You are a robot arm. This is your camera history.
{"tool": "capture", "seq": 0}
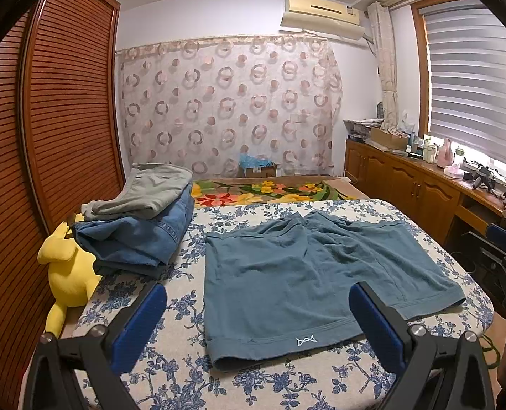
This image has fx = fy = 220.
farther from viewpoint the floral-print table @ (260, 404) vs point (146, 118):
point (146, 118)
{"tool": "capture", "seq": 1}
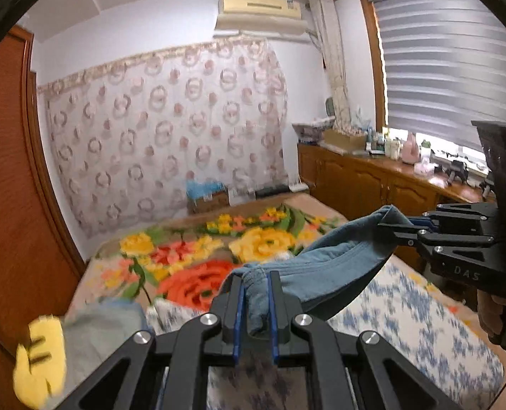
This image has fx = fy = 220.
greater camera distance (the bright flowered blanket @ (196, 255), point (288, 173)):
point (288, 173)
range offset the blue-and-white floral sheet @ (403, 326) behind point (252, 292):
17 cm
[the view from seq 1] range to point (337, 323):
33 cm
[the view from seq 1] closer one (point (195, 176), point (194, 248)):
point (194, 248)
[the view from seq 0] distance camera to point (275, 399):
15 cm
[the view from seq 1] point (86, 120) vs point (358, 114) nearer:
point (86, 120)
